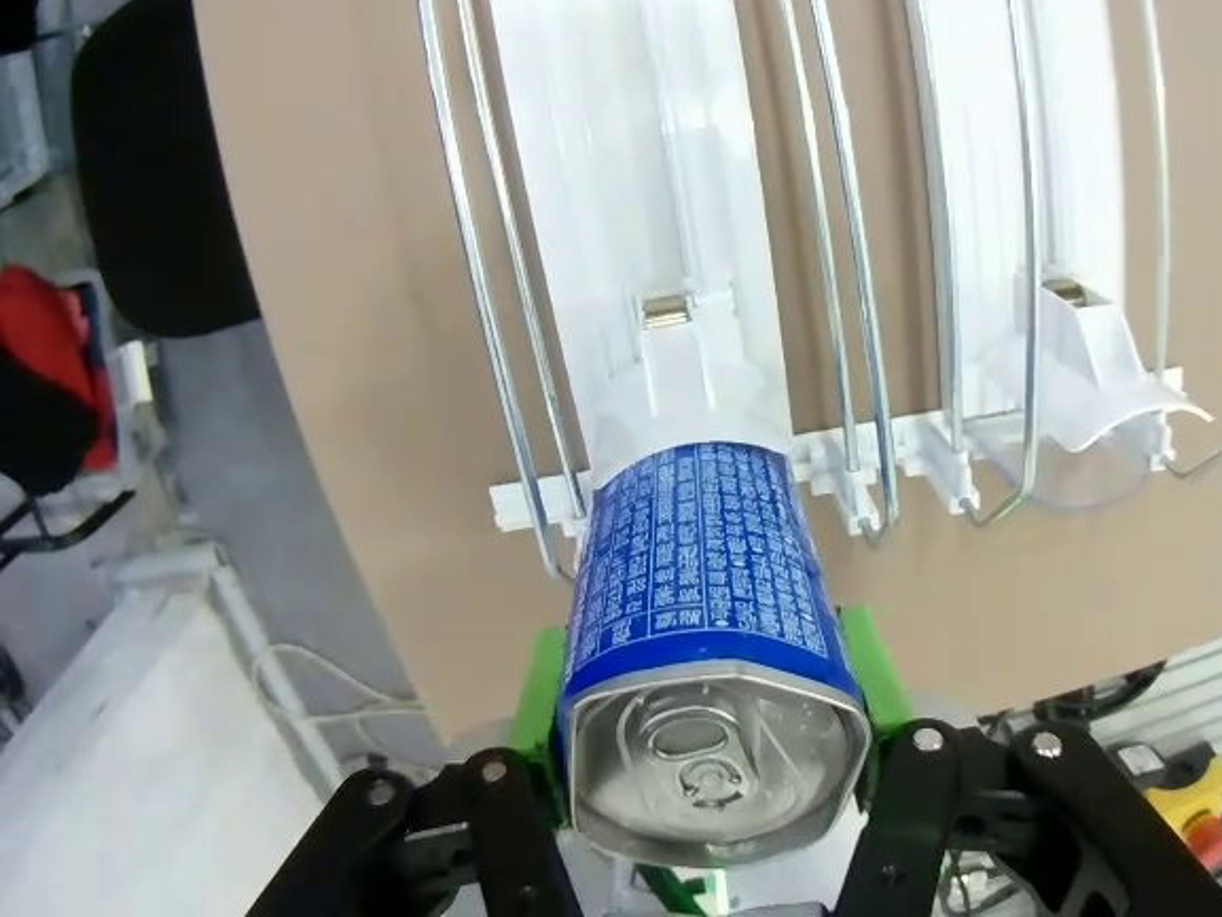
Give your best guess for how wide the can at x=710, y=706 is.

about 4.4 centimetres

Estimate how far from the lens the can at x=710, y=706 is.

about 10.5 centimetres

